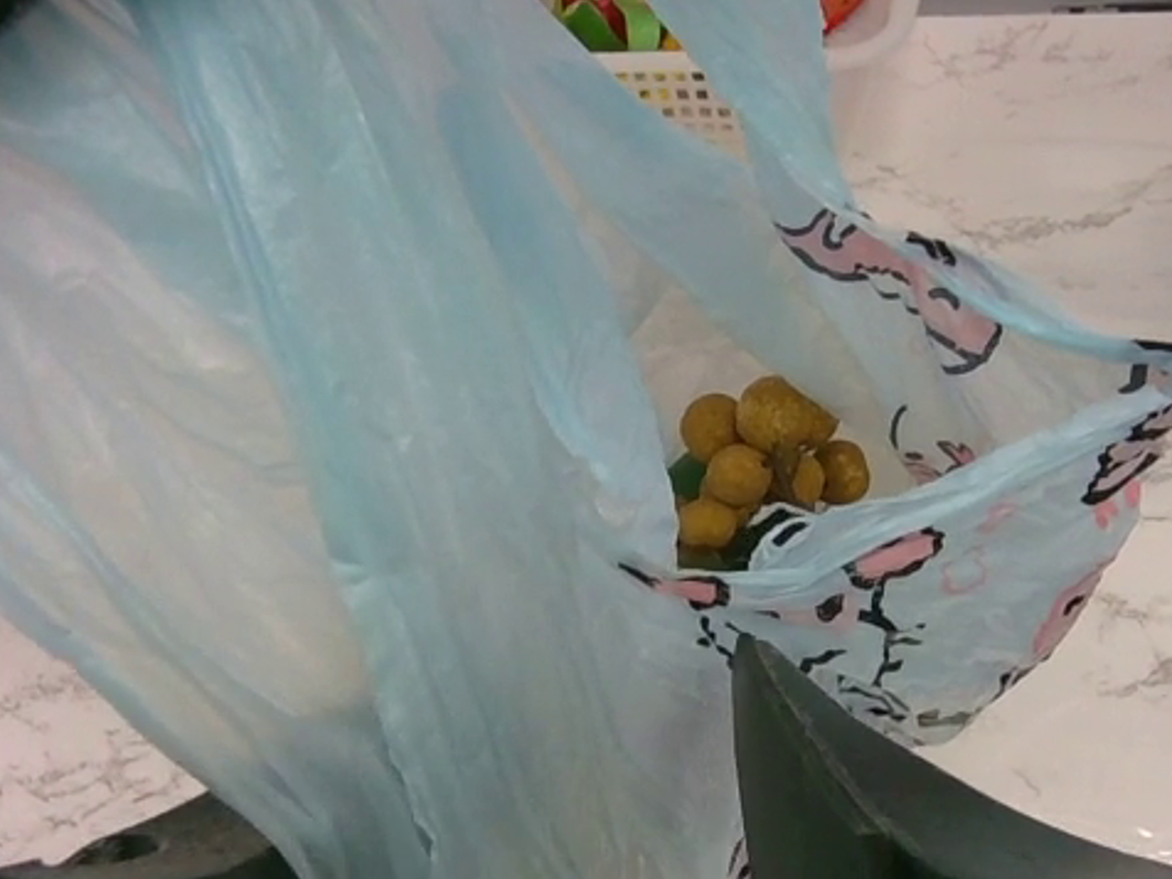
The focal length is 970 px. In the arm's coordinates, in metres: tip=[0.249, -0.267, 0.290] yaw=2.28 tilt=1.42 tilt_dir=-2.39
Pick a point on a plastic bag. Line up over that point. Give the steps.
Plastic bag: pixel (252, 313)
Spot straight below the gripper: (592, 665)
Gap right in the image ≈ -0.012 m
Gap up in the image ≈ 0.003 m
Image right, in the arm's axes = (cos(yaw), sin(yaw)) = (cos(2.28), sin(2.28)) = (-0.651, 0.759)
Image up, in the arm's axes = (-sin(yaw), cos(yaw)) = (-0.759, -0.651)
Move = gap right * image right + gap up * image up = -0.012 * (-0.651, 0.759) + 0.003 * (-0.759, -0.651) = (0.006, -0.011) m
Target = tip + move = (0.249, -0.267) + (0.006, -0.011) = (0.255, -0.278) m
Distance to move = sqrt(0.006^2 + (-0.011)^2) = 0.013 m
Lined up before moving (within 0.02 m)? 0.013 < 0.02, so yes
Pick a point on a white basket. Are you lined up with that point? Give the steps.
White basket: pixel (668, 80)
Spot straight below the gripper: (592, 665)
Gap right in the image ≈ -0.004 m
Gap up in the image ≈ 0.400 m
Image right, in the arm's axes = (cos(yaw), sin(yaw)) = (cos(2.28), sin(2.28)) = (-0.651, 0.759)
Image up, in the arm's axes = (-sin(yaw), cos(yaw)) = (-0.759, -0.651)
Move = gap right * image right + gap up * image up = -0.004 * (-0.651, 0.759) + 0.400 * (-0.759, -0.651) = (-0.301, -0.263) m
Target = tip + move = (0.249, -0.267) + (-0.301, -0.263) = (-0.052, -0.530) m
Distance to move = sqrt((-0.301)^2 + (-0.263)^2) = 0.400 m
Lined up (within 0.02 m)? 0.400 >= 0.02, so no
